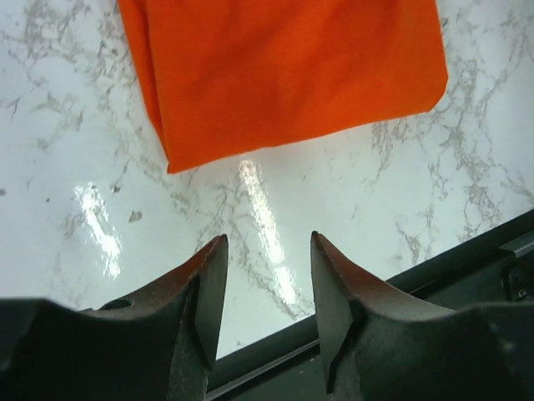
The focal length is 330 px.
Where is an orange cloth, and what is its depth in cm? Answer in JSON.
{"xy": [239, 75], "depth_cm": 23.1}
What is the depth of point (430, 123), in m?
0.327
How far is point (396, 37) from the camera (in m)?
0.250
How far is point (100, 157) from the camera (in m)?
0.236
